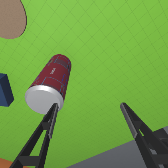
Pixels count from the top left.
The camera sees the can near [50, 85] at a depth of 13.1 cm.
In this photo, of point [100, 64] and point [63, 11], the more distant one is point [100, 64].
Of point [23, 53] and point [69, 115], the one with the larger depth is point [69, 115].
Seen from the camera, of point [76, 16] and point [131, 95] the further one is point [131, 95].
In camera coordinates, point [35, 50] has a depth of 23.1 cm.
